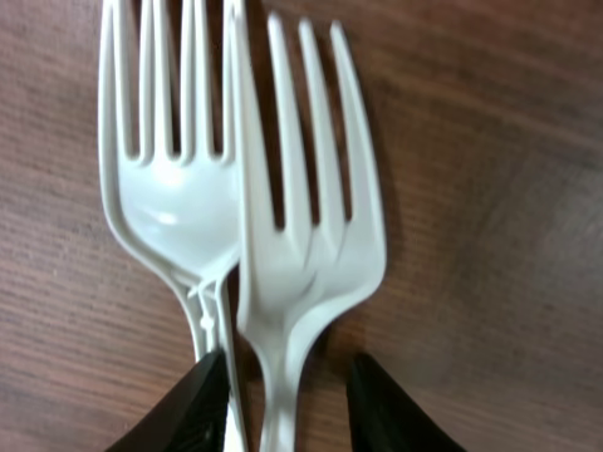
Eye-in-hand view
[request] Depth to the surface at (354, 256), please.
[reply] Around 8.5 centimeters.
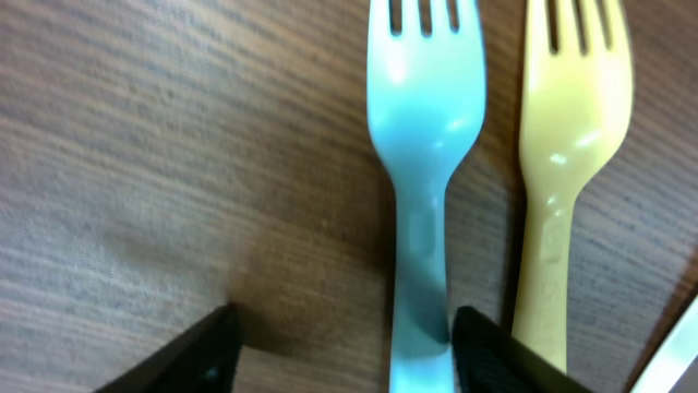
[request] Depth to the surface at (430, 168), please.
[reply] Around 8.1 centimeters.
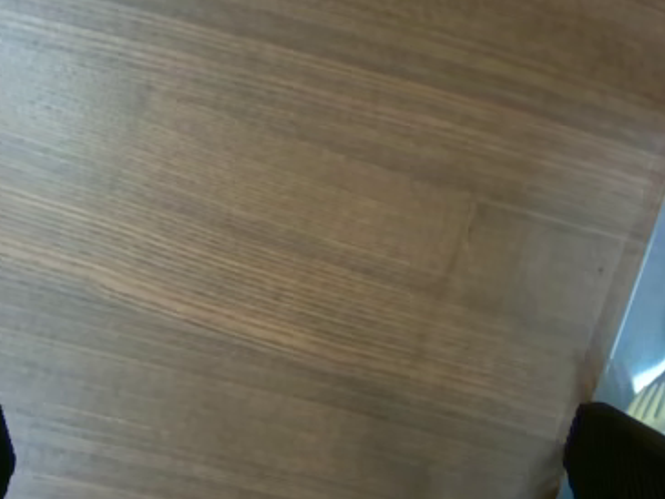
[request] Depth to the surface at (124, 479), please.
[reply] Around 28.8 centimeters.
